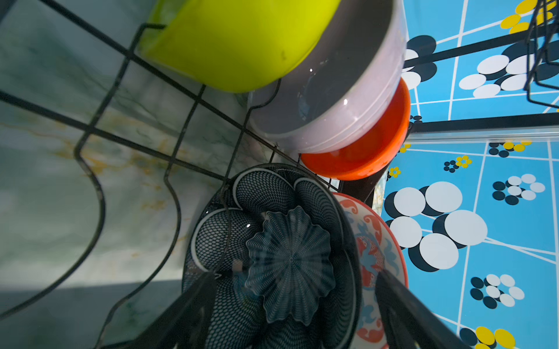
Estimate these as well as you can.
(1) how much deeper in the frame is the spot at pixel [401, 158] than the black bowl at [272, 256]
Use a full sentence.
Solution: The offset in depth of the spot at pixel [401, 158] relative to the black bowl at [272, 256] is 45.6 centimeters.
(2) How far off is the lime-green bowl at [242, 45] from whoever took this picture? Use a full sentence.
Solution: In camera coordinates, the lime-green bowl at [242, 45] has a depth of 7.4 centimeters.
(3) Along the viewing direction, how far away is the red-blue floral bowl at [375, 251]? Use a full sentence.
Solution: Seen from the camera, the red-blue floral bowl at [375, 251] lies at a depth of 17.0 centimeters.
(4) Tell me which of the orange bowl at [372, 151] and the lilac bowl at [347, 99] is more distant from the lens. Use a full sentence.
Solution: Of the pair the orange bowl at [372, 151] and the lilac bowl at [347, 99], the one farther out is the orange bowl.
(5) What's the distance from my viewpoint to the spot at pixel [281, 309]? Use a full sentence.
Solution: Along the camera's viewing axis, the spot at pixel [281, 309] is 13.1 centimeters out.
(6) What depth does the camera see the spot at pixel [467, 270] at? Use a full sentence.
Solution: The spot at pixel [467, 270] appears at a camera distance of 42.6 centimeters.
